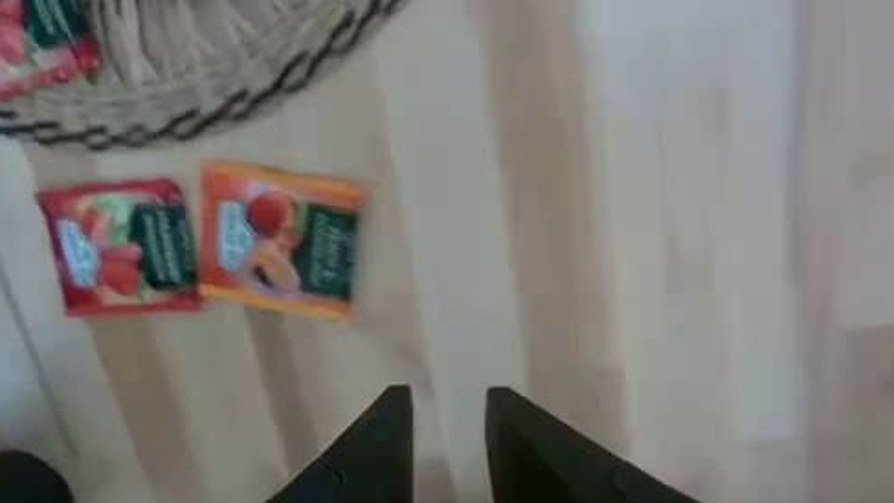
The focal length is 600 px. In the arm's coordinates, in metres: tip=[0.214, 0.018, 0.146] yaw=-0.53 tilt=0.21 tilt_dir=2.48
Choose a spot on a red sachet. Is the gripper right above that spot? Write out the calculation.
Red sachet: pixel (120, 246)
Spot straight below the gripper: (494, 228)
Error right in the picture ≈ -0.175 m
Error up in the picture ≈ -0.014 m
Picture right, in the arm's axes = (cos(yaw), sin(yaw)) = (cos(-0.53), sin(-0.53)) = (0.863, -0.506)
Picture up, in the arm's axes = (-sin(yaw), cos(yaw)) = (0.506, 0.863)
Move = error right × picture right + error up × picture up = -0.175 × (0.863, -0.506) + (-0.014) × (0.506, 0.863) = (-0.158, 0.076) m
Target = tip + move = (0.214, 0.018) + (-0.158, 0.076) = (0.056, 0.094) m
Distance to move = √((-0.158)² + 0.076²) = 0.175 m
Lined up (within 0.02 m)? 0.175 ≥ 0.02, so no
